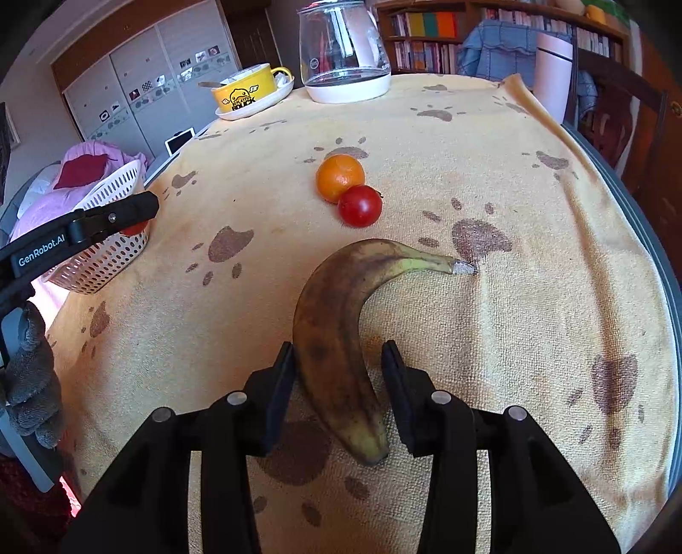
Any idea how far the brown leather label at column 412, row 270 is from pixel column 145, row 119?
not in this picture
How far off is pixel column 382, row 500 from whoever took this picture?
approx. 8.1cm
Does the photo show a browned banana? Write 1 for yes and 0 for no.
1
